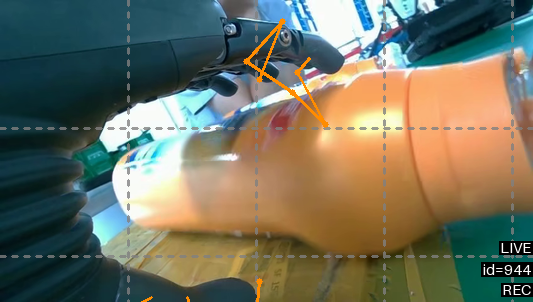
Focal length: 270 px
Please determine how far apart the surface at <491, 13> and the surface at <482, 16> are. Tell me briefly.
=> About 1.7 centimetres, straight-line.
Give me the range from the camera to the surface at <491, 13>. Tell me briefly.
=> Its depth is about 56.0 centimetres.
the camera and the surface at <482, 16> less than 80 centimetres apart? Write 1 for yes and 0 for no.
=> 1
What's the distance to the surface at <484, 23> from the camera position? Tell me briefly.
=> Close to 56.8 centimetres.
